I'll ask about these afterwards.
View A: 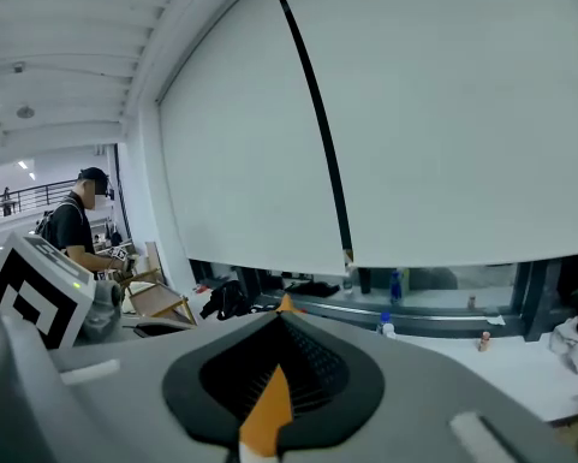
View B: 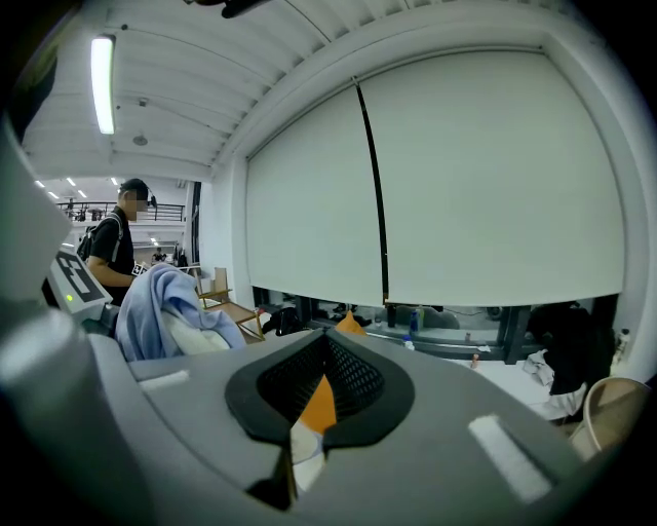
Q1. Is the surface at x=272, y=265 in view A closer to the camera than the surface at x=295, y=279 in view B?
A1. yes

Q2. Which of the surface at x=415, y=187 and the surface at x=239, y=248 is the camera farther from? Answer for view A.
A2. the surface at x=239, y=248

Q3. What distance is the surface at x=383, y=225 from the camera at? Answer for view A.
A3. 25.2 in

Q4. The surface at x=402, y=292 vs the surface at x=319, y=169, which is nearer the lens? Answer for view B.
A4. the surface at x=402, y=292

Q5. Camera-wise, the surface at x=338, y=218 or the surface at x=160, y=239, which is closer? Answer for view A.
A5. the surface at x=338, y=218

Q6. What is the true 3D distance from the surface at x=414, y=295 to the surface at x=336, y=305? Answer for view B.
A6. 46.1 in

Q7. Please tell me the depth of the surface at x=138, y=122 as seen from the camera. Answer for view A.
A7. 60.4 in

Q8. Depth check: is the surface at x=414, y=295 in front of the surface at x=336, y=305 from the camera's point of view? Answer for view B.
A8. yes

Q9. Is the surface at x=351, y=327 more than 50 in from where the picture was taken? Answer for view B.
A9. no

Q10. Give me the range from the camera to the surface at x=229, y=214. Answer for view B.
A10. 73.8 in

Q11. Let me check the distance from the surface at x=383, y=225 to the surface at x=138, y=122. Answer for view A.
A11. 102.2 in

